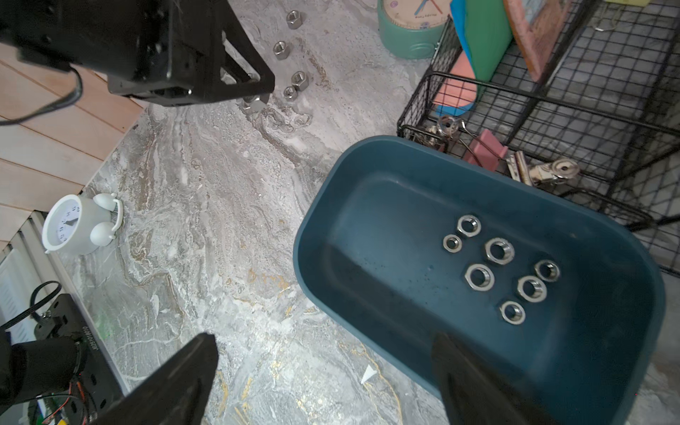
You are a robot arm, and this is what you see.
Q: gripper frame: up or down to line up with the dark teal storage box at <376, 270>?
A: down
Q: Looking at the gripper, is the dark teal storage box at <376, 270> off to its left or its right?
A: right
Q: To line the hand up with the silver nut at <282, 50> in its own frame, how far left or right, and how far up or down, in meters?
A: left by 0.077 / up by 0.131
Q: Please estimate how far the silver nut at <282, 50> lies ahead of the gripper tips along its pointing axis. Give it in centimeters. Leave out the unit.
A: 39.4
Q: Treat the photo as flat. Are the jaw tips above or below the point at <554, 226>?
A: Below
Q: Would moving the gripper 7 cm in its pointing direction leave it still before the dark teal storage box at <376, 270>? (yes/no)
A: Yes
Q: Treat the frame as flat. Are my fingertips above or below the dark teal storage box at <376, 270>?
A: Below
